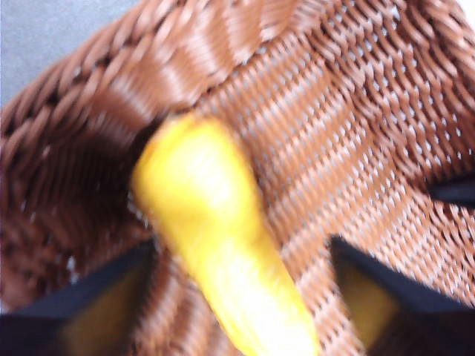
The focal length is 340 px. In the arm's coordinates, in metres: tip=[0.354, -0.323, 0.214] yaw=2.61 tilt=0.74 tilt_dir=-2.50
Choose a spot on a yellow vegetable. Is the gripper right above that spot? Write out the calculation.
Yellow vegetable: at (214, 245)
Going straight down, the gripper lands at: (197, 262)
Gap right in the picture ≈ 0.010 m
Gap up in the picture ≈ 0.009 m
Picture right, in the arm's axes = (cos(yaw), sin(yaw)) = (cos(2.61), sin(2.61)) = (-0.862, 0.507)
Picture up, in the arm's axes = (-sin(yaw), cos(yaw)) = (-0.507, -0.862)
Move = gap right × picture right + gap up × picture up = 0.010 × (-0.862, 0.507) + 0.009 × (-0.507, -0.862) = (-0.013, -0.003) m
Goal = tip + move = (0.354, -0.323) + (-0.013, -0.003) = (0.341, -0.326) m
Length of the move = √((-0.013)² + (-0.003)²) = 0.013 m
Lined up (within 0.02 m)? 0.013 < 0.02, so yes
